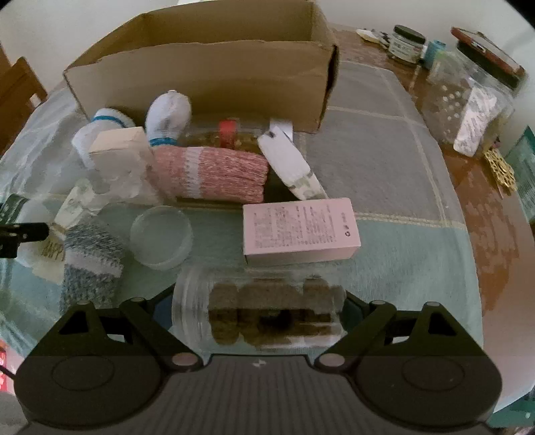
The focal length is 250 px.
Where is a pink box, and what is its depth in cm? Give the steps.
Position in the image: (313, 230)
Opposite edges: (243, 236), (357, 227)
Apparent size = √((357 − 243)² + (236 − 227)²) = 114 px
Actual size ≈ 7.9 cm
Distance = focal length × actual size / apparent size = 250 × 7.9 / 114 = 17.3 cm
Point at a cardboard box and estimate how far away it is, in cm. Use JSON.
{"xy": [266, 59], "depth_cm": 17.4}
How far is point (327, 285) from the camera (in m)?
0.118
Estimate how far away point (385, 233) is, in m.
0.195
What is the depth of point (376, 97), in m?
0.290
